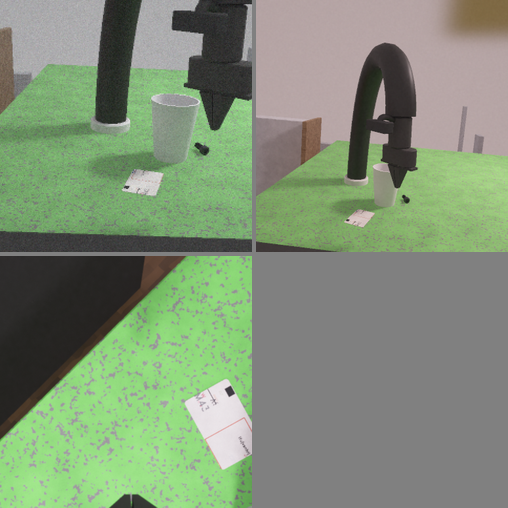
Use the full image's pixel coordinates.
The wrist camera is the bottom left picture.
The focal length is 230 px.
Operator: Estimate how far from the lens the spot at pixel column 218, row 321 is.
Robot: From the look of it, the spot at pixel column 218, row 321 is 25.1cm from the camera.
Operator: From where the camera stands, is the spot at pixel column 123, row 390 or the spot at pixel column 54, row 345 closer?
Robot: Weighing the spot at pixel column 123, row 390 against the spot at pixel column 54, row 345 for camera distance, the nearer is the spot at pixel column 123, row 390.
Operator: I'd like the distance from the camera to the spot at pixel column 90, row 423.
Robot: The spot at pixel column 90, row 423 has a depth from the camera of 25.4cm.
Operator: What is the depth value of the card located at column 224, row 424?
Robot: The depth of the card located at column 224, row 424 is 25.2cm.
